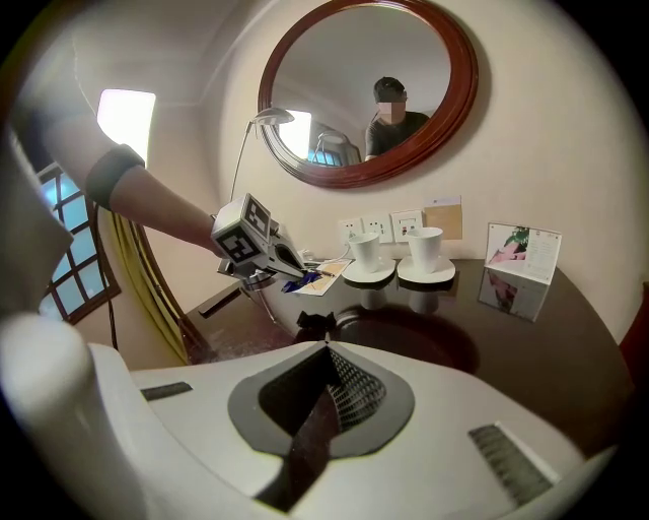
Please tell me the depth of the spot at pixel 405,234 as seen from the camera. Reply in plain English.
The range from the camera to the spot at pixel 405,234 is 42.3 cm.
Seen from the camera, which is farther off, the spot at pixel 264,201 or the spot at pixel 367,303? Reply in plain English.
As for the spot at pixel 264,201 and the spot at pixel 367,303, the farther away is the spot at pixel 264,201.
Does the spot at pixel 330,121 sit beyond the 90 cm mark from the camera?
No
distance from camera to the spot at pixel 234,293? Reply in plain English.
The spot at pixel 234,293 appears at a camera distance of 52.4 cm.
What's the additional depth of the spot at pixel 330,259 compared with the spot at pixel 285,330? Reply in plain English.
The spot at pixel 330,259 sits deeper in the scene than the spot at pixel 285,330, by 33.3 cm.
